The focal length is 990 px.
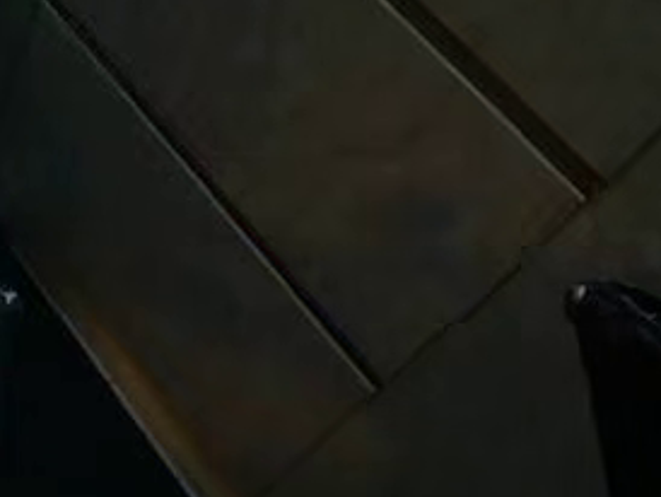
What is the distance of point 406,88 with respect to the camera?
65.3 cm

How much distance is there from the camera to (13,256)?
3.243 ft

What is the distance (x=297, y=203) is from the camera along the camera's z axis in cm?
74.4

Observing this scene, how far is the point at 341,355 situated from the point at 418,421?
7.7 cm

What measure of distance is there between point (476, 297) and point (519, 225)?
0.064 meters

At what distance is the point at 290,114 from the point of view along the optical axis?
719mm

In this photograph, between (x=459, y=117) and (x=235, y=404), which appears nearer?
(x=459, y=117)

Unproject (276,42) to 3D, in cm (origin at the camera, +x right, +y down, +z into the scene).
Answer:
(-4.0, -15.0, 70.5)

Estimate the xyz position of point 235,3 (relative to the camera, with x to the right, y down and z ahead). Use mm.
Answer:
(-71, -182, 717)

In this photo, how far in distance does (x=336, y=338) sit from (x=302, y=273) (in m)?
0.057

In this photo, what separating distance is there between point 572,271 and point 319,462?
0.306 m

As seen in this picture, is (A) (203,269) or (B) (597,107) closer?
(B) (597,107)

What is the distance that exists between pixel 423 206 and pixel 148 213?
0.285 metres

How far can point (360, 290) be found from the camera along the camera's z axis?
0.734 m

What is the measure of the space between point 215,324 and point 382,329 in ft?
0.591

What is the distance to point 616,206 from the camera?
596 millimetres

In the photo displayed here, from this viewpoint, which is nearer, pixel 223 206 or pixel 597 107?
pixel 597 107

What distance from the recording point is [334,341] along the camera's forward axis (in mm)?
768

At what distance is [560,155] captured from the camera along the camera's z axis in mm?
605

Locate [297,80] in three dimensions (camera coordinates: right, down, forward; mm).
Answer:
(-24, -121, 704)

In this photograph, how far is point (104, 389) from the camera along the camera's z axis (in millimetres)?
964
